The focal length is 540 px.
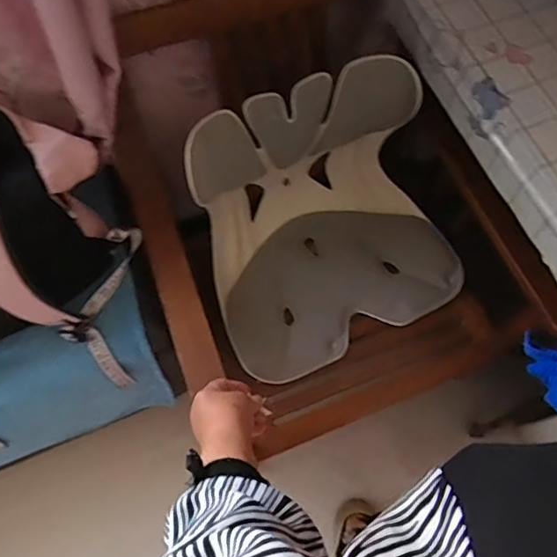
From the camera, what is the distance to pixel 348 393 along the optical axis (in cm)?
100.0

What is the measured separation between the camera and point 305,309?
1.053m

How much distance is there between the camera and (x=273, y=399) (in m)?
0.973

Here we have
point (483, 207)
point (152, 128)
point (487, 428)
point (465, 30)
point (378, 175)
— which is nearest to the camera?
point (465, 30)

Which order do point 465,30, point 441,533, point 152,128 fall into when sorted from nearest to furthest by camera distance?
1. point 441,533
2. point 465,30
3. point 152,128

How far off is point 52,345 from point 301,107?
56.2 cm

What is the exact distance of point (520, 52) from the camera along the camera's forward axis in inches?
29.35

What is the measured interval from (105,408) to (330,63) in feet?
2.669

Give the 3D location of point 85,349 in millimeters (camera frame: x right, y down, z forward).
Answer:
(-310, 114, 884)

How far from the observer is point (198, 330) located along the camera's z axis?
2.786 feet

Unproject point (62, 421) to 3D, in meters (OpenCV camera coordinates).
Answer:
(-0.403, 0.266, 1.031)

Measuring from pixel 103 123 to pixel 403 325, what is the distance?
0.647 m

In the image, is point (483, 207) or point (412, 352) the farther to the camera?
point (412, 352)

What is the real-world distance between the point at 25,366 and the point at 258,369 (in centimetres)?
38.3

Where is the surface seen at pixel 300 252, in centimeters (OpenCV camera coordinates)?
(4.7, -5.4, 110.4)

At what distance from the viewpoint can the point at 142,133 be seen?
0.950 meters

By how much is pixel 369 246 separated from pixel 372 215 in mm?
85

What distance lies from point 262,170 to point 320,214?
0.715 ft

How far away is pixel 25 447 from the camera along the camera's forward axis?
105.8 centimetres

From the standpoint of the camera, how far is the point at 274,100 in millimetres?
869

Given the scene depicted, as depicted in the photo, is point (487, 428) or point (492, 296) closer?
point (492, 296)

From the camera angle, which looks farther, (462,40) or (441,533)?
(462,40)

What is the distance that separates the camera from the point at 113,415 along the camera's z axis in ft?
3.662
